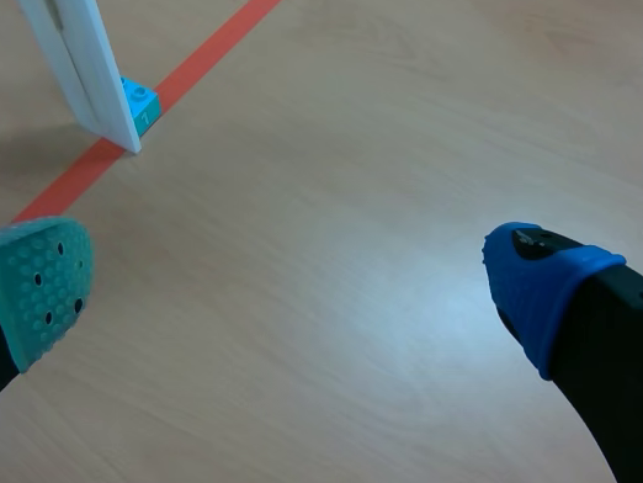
* **pixel [367, 28] range from camera:** 39.8 cm.
* **lens-to-pixel [308, 144] distance:** 34.4 cm.
* **nearest pick (pixel [567, 282], pixel [298, 174]):** Pixel [567, 282].
* **pixel [308, 144]–pixel [567, 282] distance:** 27.6 cm.
* **distance from camera to pixel [177, 314]:** 28.7 cm.
* **closest to lens, pixel [519, 465] or pixel [384, 118]:** Pixel [519, 465].
* **true distance pixel [177, 314] to pixel [298, 174]:** 12.2 cm.
* **pixel [384, 118] ↔ pixel [367, 28] distance:** 9.4 cm.
